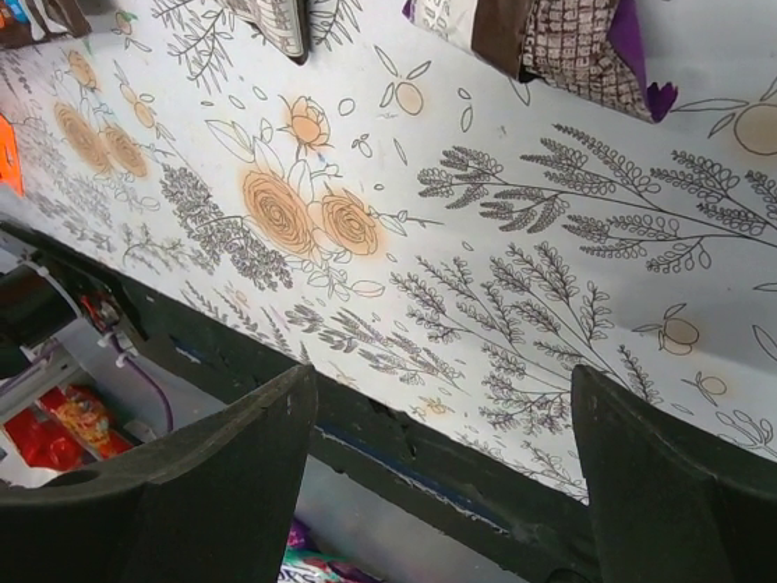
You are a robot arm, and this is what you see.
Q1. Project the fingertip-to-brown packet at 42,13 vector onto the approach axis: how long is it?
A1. around 123 mm

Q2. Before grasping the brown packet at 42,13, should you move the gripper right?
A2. no

